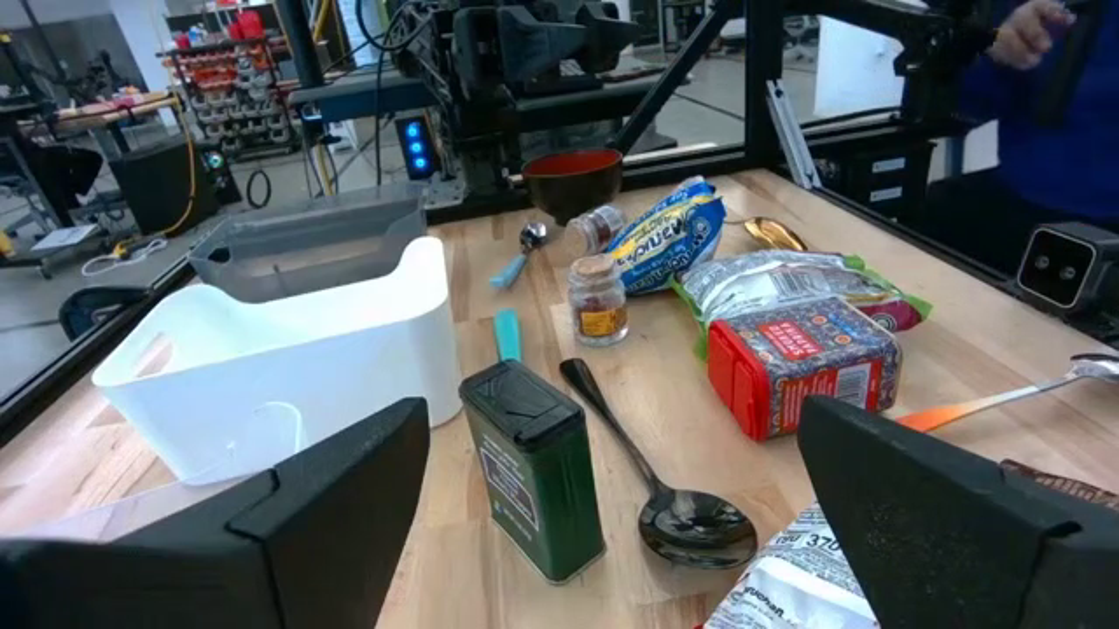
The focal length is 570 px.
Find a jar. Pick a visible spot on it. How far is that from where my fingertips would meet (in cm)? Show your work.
Where the fingertips would meet: pixel (616, 418), depth ≈ 11.0 cm
Jar: pixel (591, 229), depth ≈ 55.0 cm
Ahead = object depth − fingertip depth = 55.0 − 11.0 = 44.0 cm
Right of the fingertips ≈ 1.7 cm
Down from the fingertips ≈ -10.7 cm
Distance = √(ahead² + right² + down²) = √(44.0² + 1.7² + (-10.7)²) = 45.3 cm
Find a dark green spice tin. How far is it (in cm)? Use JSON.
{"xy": [527, 418], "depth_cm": 22.2}
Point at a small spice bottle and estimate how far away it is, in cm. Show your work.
Position in the image: (597, 289)
Edge pixels: (593, 255), (601, 344)
Apparent size = √((601 − 593)² + (344 − 255)²) = 89 px
Real size ≈ 6.4 cm
Distance = focal length × real size / apparent size = 570 × 6.4 / 89 = 41.0 cm
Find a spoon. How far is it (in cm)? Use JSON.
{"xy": [696, 532], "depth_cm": 24.6}
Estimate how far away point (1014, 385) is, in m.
0.318
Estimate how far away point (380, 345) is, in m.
0.315
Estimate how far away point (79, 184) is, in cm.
409.3
